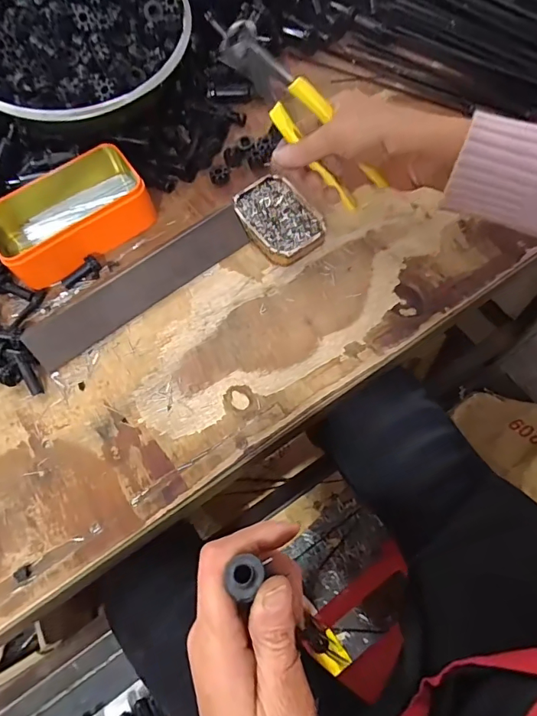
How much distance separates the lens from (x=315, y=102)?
0.357 meters

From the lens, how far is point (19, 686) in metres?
0.810

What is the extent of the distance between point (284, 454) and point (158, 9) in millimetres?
866

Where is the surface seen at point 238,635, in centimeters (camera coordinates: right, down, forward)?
(-1.4, 12.8, 21.2)

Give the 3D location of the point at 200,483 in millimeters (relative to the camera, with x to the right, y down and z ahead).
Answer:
(-54, 99, 362)

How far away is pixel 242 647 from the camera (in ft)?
0.695

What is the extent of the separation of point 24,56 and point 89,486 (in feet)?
1.268

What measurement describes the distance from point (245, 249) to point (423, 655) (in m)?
0.419

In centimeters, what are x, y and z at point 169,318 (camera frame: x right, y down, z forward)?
(-9.0, -3.6, 42.0)

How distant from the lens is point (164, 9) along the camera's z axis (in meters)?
0.435

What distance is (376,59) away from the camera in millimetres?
520

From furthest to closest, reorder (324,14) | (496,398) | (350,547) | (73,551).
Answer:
(350,547) → (496,398) → (324,14) → (73,551)

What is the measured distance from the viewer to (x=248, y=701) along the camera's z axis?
8.03 inches

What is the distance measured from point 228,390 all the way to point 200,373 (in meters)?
0.031

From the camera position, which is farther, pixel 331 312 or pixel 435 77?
pixel 435 77

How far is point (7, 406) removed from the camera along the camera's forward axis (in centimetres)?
39.6

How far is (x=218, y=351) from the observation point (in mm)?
406

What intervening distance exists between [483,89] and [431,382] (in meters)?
0.780

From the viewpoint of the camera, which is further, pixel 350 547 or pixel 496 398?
pixel 350 547

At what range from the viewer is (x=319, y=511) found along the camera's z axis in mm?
1031

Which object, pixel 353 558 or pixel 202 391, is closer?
pixel 202 391

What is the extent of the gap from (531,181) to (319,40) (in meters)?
0.354

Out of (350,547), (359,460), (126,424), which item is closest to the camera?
(126,424)
